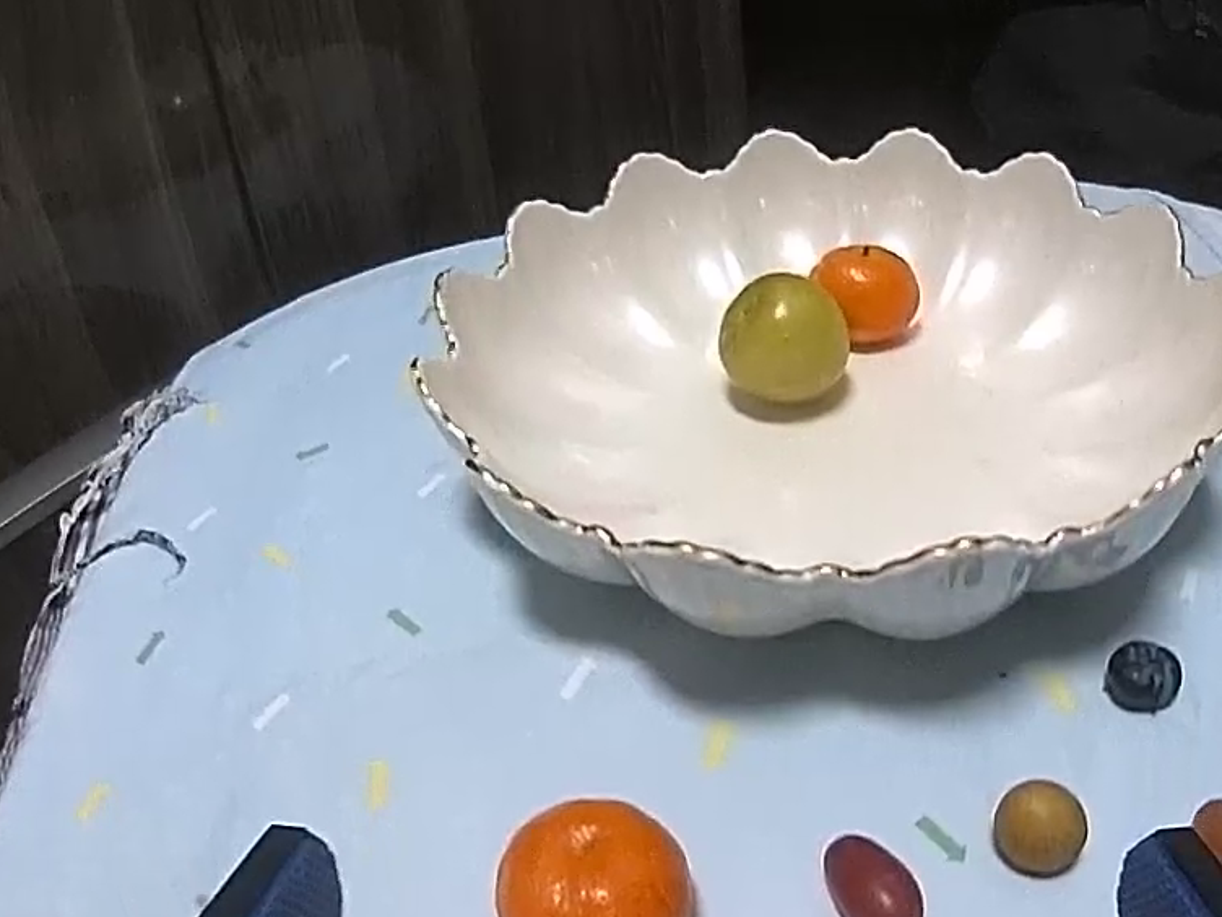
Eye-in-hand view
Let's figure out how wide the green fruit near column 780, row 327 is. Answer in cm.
4.7 cm
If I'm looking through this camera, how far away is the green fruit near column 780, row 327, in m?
0.344 m
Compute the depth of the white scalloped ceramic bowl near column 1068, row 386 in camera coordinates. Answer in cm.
36.7 cm
